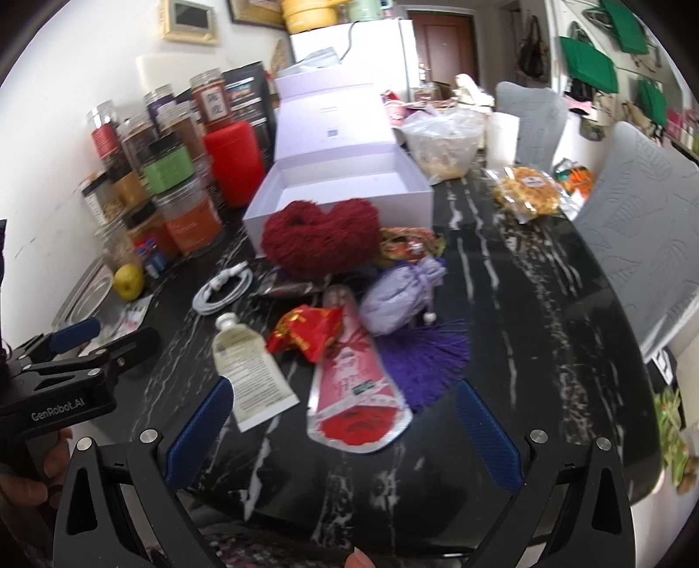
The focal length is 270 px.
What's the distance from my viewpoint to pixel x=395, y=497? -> 13.7 cm
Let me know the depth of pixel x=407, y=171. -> 37.2 cm
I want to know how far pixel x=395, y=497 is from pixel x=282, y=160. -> 50.9 cm
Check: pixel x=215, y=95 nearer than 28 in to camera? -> yes
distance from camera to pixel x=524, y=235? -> 28.9 cm
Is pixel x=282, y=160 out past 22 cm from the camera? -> yes
